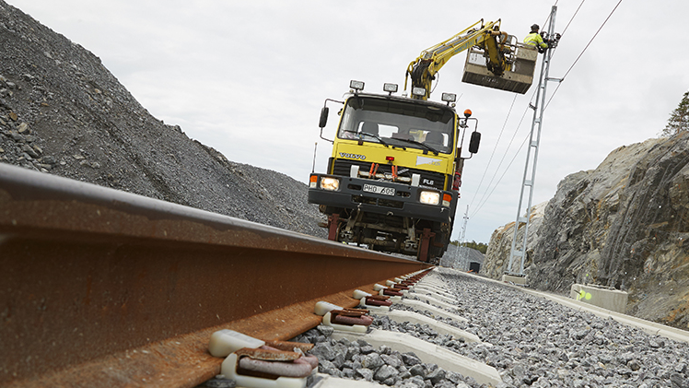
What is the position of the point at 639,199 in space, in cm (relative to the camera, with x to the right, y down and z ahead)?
(950, 18, 1744)

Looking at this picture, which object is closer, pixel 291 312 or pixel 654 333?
pixel 291 312

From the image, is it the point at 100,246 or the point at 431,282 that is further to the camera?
the point at 431,282

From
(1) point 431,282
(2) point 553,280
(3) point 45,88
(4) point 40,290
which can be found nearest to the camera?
(4) point 40,290

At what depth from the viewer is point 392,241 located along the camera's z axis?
38.5 feet

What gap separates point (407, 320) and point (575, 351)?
1.28 metres

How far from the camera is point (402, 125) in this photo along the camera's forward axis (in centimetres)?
1038

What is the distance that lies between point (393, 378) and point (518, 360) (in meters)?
1.32

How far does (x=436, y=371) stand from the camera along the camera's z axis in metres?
2.21

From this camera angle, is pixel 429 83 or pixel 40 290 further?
pixel 429 83

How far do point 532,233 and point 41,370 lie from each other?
171ft

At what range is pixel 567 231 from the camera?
89.9 ft

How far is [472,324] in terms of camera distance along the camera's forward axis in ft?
14.5

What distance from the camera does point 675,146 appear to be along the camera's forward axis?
17853 millimetres

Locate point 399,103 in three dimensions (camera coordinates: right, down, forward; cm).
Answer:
(103, -169, 1035)

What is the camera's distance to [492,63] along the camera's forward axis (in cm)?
1467

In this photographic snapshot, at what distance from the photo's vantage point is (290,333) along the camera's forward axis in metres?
2.04

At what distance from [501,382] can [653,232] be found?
1589 centimetres

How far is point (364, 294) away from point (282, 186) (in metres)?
27.6

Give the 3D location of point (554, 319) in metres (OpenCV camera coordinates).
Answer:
(2.22, 1.32, 5.73)

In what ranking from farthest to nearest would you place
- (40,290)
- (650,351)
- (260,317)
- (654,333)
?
(654,333) > (650,351) > (260,317) > (40,290)

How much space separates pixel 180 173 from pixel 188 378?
49.8 feet

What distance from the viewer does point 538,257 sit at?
3197 cm
